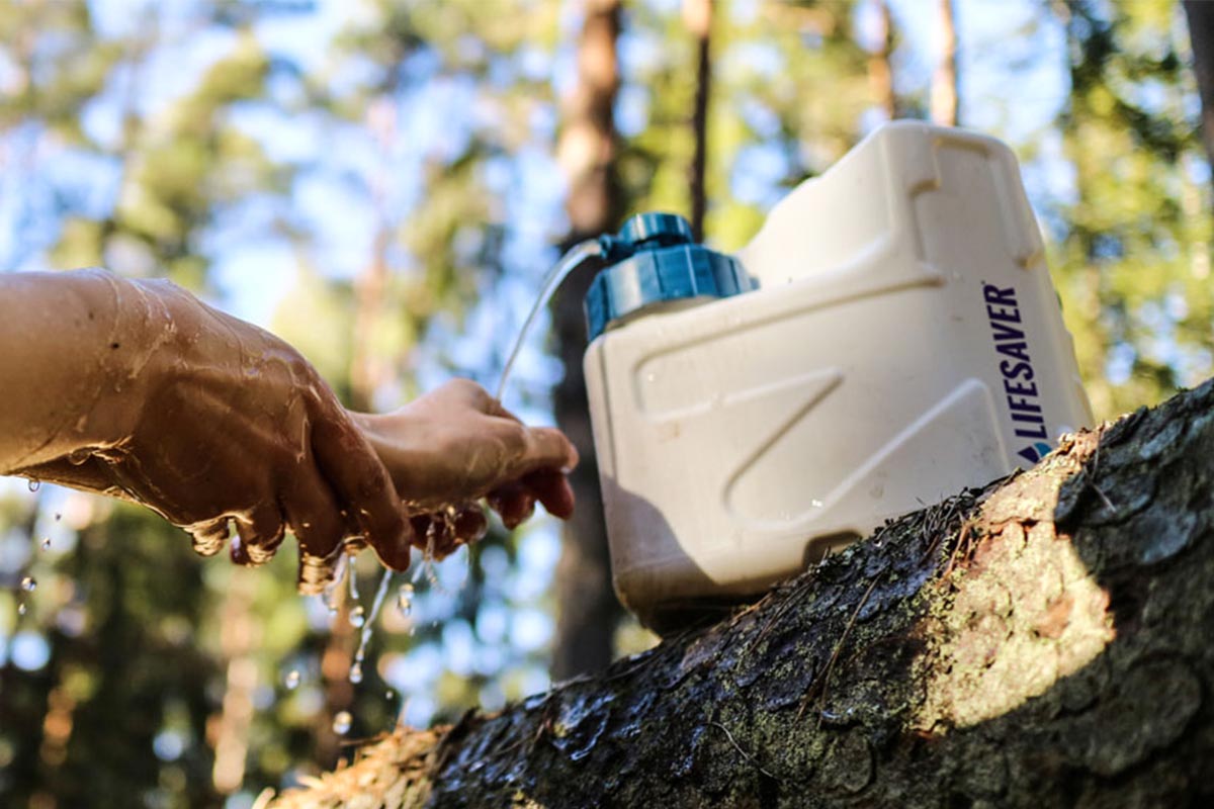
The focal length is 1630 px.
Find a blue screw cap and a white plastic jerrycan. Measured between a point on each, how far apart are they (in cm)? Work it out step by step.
Blue screw cap: at (657, 271), depth ≈ 82.8 cm
White plastic jerrycan: at (821, 366), depth ≈ 76.7 cm
Difference across the image ≈ 9.1 cm
Depth difference = 82.8 - 76.7 = 6.1 cm
Distance = √(difference across the image² + depth difference²) = √(9.1² + 6.1²) = 11.0 cm
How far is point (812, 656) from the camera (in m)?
0.647
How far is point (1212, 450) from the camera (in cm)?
55.4
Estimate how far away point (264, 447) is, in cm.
68.8
